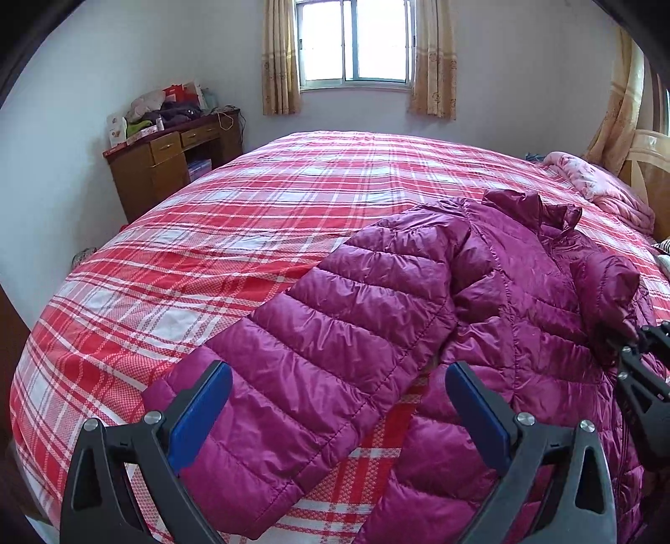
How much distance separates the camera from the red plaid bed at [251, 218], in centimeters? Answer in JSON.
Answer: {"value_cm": 39.5}
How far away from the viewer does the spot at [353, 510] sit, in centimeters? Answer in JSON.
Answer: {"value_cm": 11.3}
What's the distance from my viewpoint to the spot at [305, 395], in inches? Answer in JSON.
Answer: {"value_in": 6.3}
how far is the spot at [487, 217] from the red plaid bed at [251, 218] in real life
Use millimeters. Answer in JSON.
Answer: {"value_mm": 359}
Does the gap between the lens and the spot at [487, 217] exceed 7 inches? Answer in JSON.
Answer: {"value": true}
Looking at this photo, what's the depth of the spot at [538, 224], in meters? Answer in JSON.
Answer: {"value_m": 0.314}
